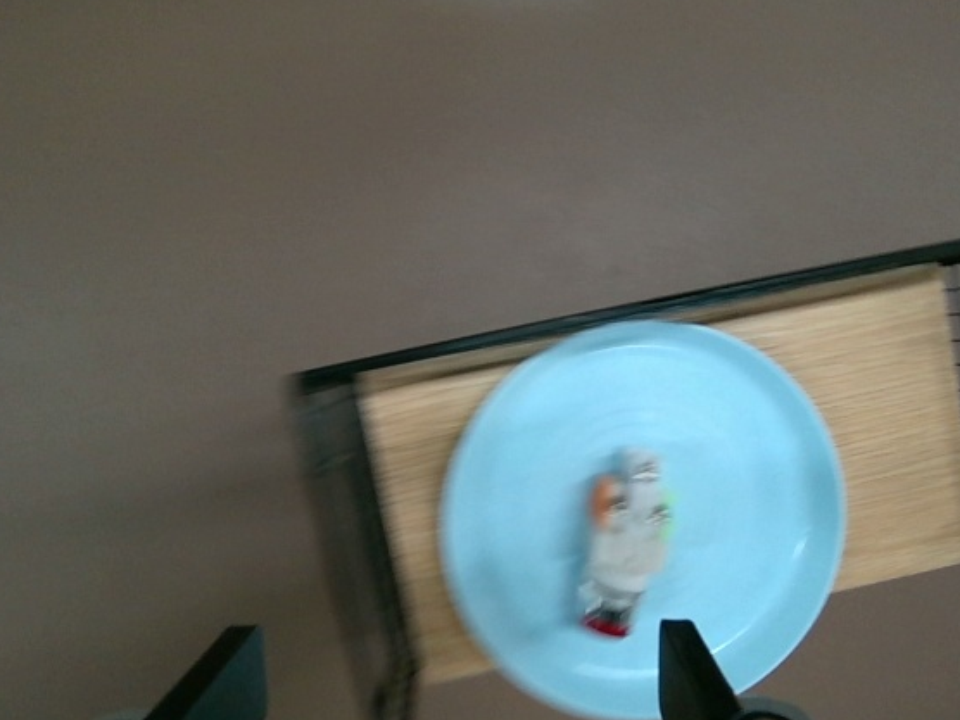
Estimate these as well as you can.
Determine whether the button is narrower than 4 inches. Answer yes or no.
Yes.
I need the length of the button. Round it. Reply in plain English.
My estimate is 4 inches.
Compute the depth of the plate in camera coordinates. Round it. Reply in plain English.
The camera is 13 inches from the plate.
